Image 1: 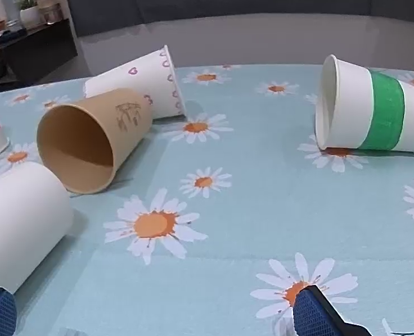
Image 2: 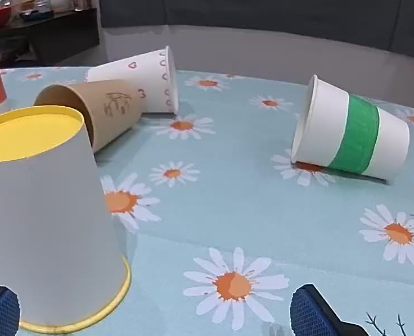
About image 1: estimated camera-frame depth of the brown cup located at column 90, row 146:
289 millimeters.
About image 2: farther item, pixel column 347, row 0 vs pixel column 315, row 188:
Pixel column 347, row 0.
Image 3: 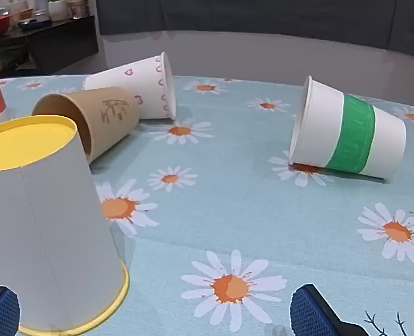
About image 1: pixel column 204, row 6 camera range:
921 millimeters.
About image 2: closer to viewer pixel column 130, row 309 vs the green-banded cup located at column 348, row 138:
Pixel column 130, row 309.
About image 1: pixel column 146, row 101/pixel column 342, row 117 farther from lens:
Pixel column 146, row 101.
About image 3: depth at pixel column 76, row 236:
133 millimeters.
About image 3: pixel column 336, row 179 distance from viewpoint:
276 millimeters.
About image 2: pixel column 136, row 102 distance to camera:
314 millimeters.
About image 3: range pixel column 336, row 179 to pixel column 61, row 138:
223 millimeters.
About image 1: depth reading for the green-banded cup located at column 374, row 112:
233 millimeters.
